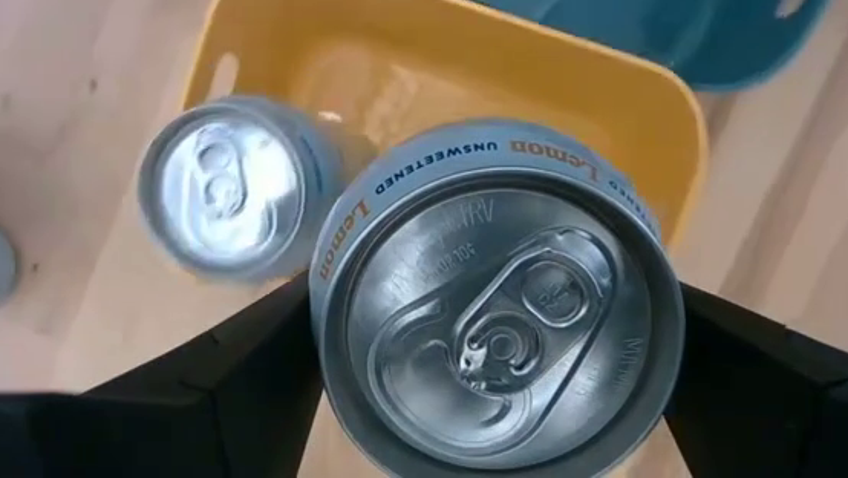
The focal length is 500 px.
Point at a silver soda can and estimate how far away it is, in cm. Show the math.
Position in the image: (496, 296)
Edge pixels: (311, 297), (680, 297)
Apparent span = 680 - 311 = 369 px
Real span ≈ 5.8 cm
Depth = focal length * real span / apparent span = 500 * 5.8 / 369 = 7.9 cm
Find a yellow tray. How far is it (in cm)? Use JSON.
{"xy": [391, 57], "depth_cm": 26.9}
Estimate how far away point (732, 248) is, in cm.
27.2
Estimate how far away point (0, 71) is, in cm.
28.1
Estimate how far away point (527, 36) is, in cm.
19.6
